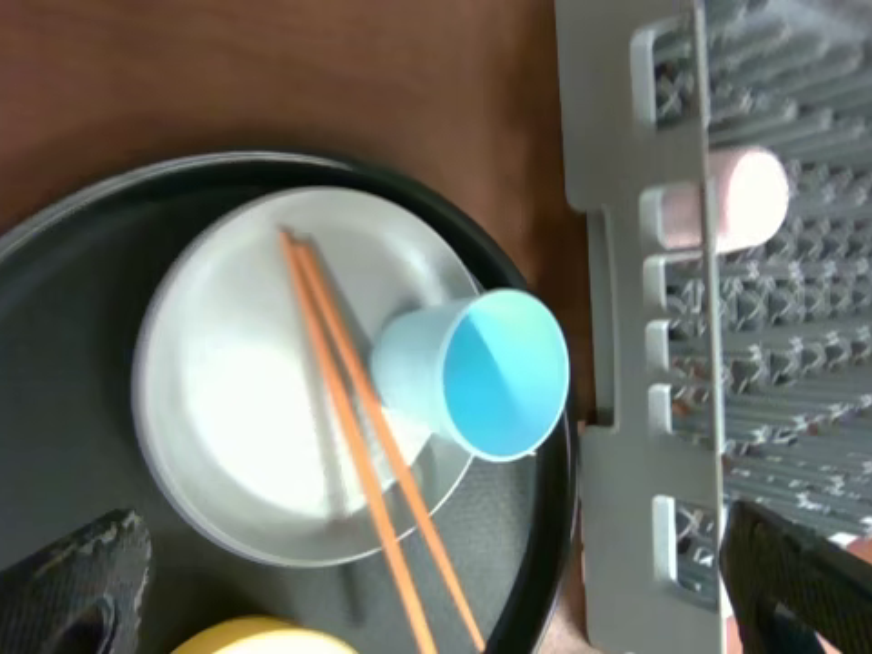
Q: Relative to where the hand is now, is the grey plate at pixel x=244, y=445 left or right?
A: left
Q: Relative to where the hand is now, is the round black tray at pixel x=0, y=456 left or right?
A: left
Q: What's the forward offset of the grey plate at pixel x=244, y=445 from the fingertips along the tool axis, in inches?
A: 6.4
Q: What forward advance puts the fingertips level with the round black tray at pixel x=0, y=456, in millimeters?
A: 120
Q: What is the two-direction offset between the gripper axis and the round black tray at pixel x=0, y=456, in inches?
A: 7.1 left, 3.1 down
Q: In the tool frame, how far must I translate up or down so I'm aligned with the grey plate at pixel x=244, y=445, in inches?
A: 4.2 down
